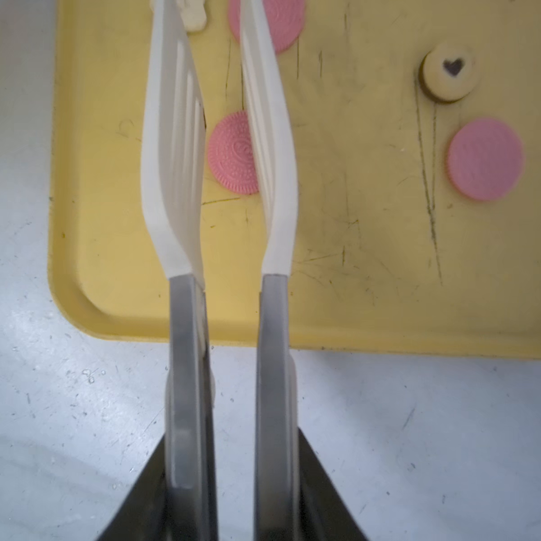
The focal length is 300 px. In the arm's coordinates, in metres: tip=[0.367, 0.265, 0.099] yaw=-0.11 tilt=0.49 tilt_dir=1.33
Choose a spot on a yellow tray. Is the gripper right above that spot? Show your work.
Yellow tray: pixel (456, 277)
Going straight down, the gripper lands at: (235, 443)
Offset right in the image: about 0.135 m
Offset up in the image: about 0.049 m
Image right, in the arm's axes = (cos(yaw), sin(yaw)) = (cos(-0.11), sin(-0.11)) = (0.994, -0.110)
Image up, in the arm's axes = (-sin(yaw), cos(yaw)) = (0.110, 0.994)
Move = offset right * image right + offset up * image up = 0.135 * (0.994, -0.110) + 0.049 * (0.110, 0.994) = (0.140, 0.034) m
Goal = tip + move = (0.367, 0.265) + (0.140, 0.034) = (0.507, 0.299) m
Length of the move = sqrt(0.140^2 + 0.034^2) = 0.144 m
Lined up (within 0.02 m)? 0.144 >= 0.02, so no
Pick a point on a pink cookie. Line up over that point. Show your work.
Pink cookie: pixel (486, 153)
Going straight down, the gripper lands at: (235, 443)
Offset right in the image: about 0.148 m
Offset up in the image: about 0.116 m
Image right, in the arm's axes = (cos(yaw), sin(yaw)) = (cos(-0.11), sin(-0.11)) = (0.994, -0.110)
Image up, in the arm's axes = (-sin(yaw), cos(yaw)) = (0.110, 0.994)
Move = offset right * image right + offset up * image up = 0.148 * (0.994, -0.110) + 0.116 * (0.110, 0.994) = (0.160, 0.099) m
Goal = tip + move = (0.367, 0.265) + (0.160, 0.099) = (0.527, 0.364) m
Length of the move = sqrt(0.160^2 + 0.099^2) = 0.188 m
Lined up before moving (within 0.02 m)? 0.188 >= 0.02, so no
